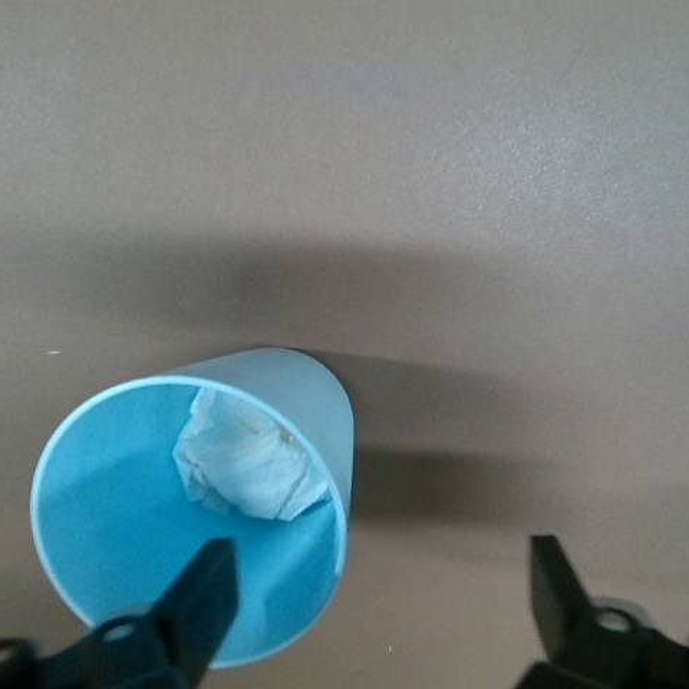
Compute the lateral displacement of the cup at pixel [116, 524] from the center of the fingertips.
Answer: left 82 mm
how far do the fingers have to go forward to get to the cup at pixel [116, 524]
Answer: 5 mm
